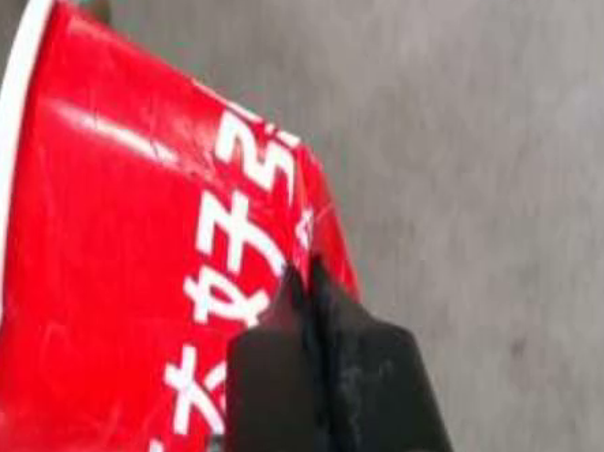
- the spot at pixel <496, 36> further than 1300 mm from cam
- No
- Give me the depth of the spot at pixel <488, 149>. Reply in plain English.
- It's 653 mm away.
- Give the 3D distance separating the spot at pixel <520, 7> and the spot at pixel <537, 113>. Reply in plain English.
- roughly 85 mm
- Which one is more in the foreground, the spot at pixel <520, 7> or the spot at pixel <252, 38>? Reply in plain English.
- The spot at pixel <252, 38> is closer.
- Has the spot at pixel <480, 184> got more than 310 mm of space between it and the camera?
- Yes
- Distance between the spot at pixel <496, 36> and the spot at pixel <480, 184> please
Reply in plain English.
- ~122 mm
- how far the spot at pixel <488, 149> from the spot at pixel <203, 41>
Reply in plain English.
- Best guess: 279 mm.
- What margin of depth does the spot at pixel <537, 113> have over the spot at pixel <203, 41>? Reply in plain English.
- It's 121 mm farther away.
